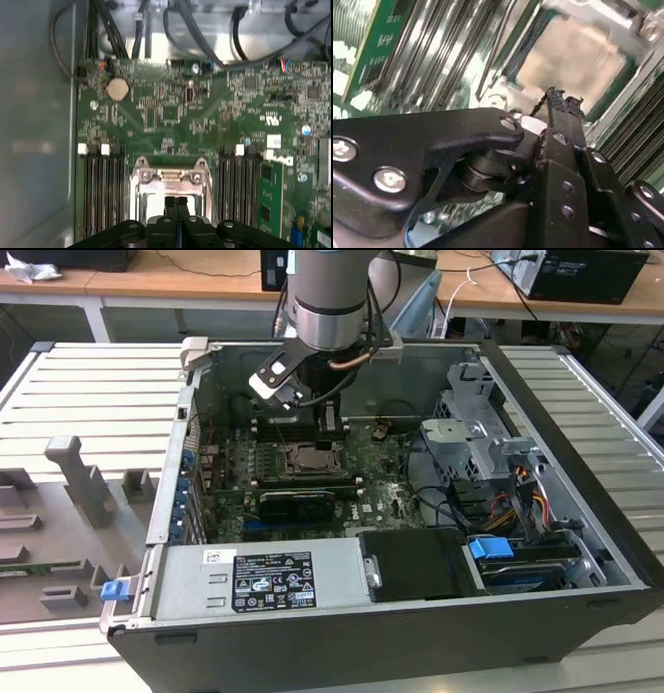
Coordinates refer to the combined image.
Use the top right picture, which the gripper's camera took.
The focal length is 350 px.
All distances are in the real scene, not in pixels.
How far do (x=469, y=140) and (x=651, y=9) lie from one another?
0.11 metres

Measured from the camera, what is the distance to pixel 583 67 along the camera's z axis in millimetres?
167

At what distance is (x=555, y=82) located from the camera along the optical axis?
172mm

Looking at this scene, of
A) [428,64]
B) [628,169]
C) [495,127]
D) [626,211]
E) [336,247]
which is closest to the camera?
[336,247]

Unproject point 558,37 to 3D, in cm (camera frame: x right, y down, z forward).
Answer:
(2.8, -4.0, 16.1)

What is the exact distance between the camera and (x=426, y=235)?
244 millimetres

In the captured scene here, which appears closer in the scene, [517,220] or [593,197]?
[517,220]

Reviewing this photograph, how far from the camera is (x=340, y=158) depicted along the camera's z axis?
7.1cm

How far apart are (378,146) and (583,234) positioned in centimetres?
4.9

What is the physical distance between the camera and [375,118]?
3.44 inches

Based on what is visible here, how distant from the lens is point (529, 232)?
0.08 metres

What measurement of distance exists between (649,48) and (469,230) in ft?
0.44

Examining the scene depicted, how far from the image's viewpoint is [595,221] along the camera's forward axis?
0.10 m

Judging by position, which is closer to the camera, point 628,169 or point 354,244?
point 354,244

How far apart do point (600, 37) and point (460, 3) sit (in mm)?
65

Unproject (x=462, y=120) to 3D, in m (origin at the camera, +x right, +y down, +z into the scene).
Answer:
(-0.011, -0.001, 0.106)

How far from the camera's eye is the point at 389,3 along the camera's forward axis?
5.49 inches

